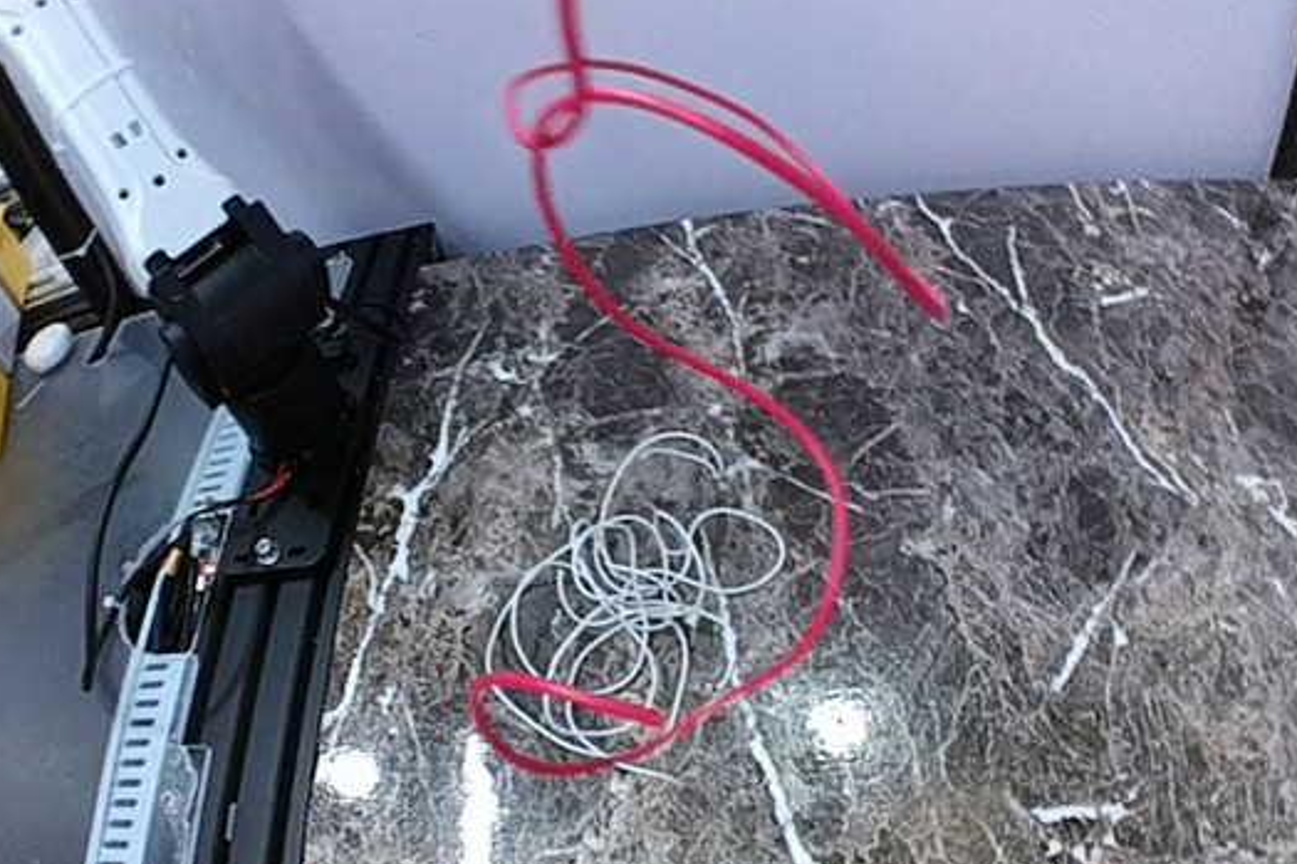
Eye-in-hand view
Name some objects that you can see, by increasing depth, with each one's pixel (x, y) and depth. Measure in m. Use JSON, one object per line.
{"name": "white string", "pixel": [632, 590], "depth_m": 0.381}
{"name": "small white ball", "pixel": [53, 345], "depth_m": 0.592}

